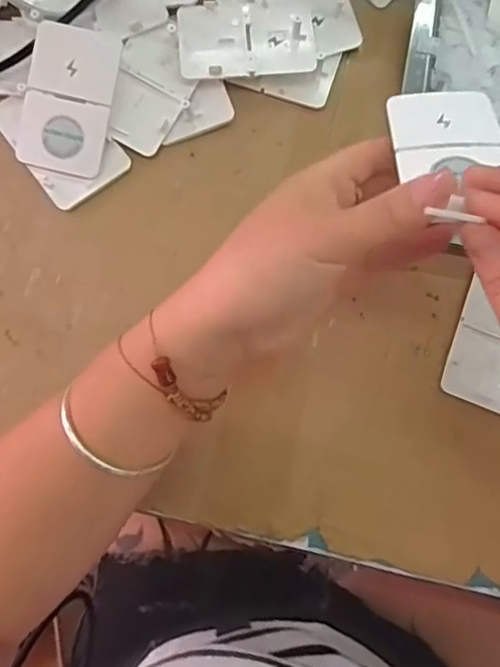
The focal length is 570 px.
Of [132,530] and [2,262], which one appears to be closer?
[2,262]

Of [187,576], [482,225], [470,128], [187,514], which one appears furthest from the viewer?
[187,576]

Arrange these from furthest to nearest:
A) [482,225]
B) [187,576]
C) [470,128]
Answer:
[187,576]
[470,128]
[482,225]

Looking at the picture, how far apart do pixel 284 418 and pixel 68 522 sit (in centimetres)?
12.2

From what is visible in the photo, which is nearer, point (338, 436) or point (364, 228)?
point (364, 228)

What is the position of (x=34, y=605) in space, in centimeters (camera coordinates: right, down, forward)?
(-9.8, 12.3, 28.7)

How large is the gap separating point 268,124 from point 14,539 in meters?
0.269

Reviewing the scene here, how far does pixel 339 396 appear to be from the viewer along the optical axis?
1.102 feet

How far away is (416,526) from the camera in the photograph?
1.089 feet

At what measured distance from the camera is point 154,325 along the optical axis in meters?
0.252

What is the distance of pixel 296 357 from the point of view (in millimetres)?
332

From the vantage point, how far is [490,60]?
0.343 metres

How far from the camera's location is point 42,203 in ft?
1.148

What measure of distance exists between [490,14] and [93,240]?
29.8cm

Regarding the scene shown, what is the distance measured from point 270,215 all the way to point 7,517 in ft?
0.605

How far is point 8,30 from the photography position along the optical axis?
356mm

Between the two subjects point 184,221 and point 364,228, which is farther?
point 184,221

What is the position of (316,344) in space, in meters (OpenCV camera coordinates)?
(0.039, 0.005, 0.333)

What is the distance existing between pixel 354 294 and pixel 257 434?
0.328 ft

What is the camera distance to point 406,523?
0.333 m

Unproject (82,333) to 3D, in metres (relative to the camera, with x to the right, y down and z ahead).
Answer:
(-0.098, -0.002, 0.343)

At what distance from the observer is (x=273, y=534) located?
327mm

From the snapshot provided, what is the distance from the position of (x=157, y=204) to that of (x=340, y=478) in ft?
0.650
